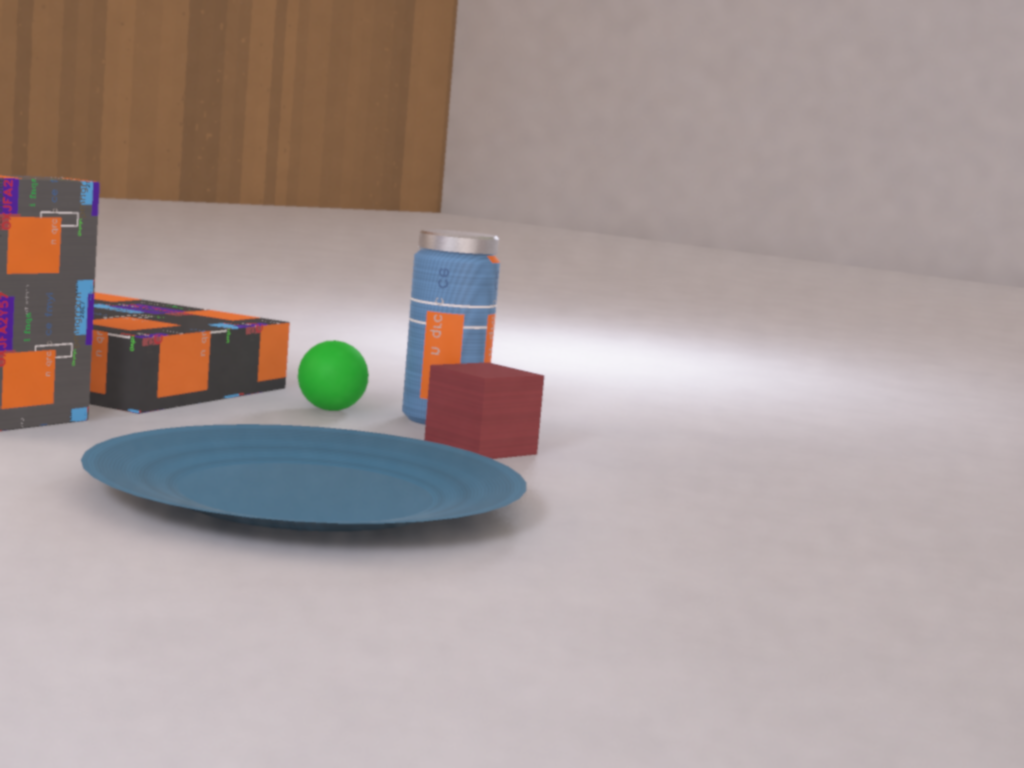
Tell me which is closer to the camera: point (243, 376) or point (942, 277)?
point (243, 376)

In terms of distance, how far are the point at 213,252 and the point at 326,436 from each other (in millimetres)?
1697

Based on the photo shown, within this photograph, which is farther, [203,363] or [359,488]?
[203,363]

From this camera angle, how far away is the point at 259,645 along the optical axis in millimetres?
641

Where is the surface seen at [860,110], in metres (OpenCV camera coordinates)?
(0.941, -0.738, 4.067)

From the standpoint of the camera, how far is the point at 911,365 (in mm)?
1888

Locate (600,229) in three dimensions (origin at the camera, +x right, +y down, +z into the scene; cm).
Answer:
(27.5, -47.9, 467.6)

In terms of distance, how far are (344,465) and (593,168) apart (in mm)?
3780

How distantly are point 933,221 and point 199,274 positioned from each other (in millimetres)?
2336

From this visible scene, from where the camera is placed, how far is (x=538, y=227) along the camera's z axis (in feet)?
15.472

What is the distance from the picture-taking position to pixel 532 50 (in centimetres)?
481.8

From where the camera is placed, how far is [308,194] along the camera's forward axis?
4.676m

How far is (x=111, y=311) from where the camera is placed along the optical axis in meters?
1.248

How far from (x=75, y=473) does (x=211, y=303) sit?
0.976 m

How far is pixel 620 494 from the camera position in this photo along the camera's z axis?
3.275 ft

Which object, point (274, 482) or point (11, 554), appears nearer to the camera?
point (11, 554)

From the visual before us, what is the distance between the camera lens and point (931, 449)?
128.2cm
